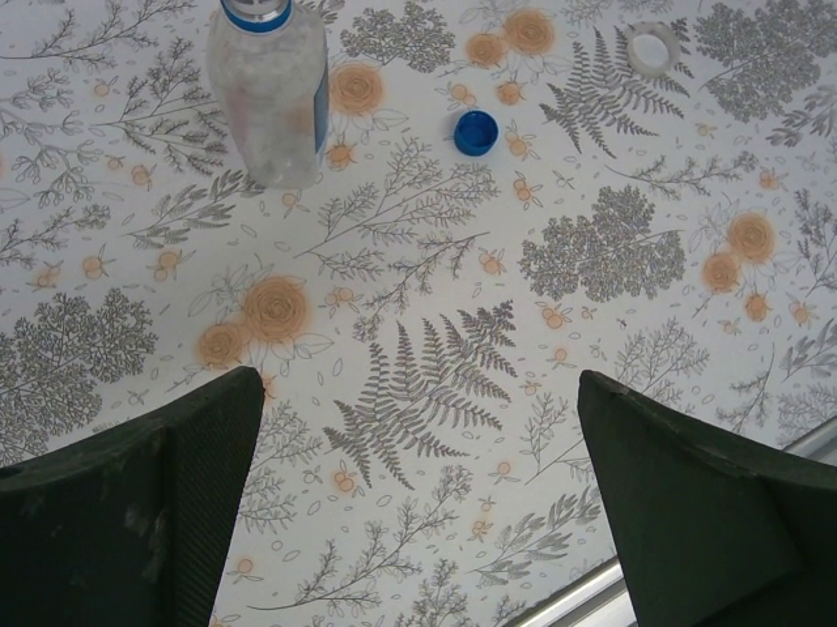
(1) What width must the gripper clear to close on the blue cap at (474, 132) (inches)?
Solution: 1.3 in
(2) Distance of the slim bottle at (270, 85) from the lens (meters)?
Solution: 0.240 m
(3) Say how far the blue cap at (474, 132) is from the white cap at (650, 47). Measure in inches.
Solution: 6.8 in
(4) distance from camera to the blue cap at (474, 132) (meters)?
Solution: 0.375 m
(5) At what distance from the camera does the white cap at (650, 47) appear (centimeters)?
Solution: 41.1 cm
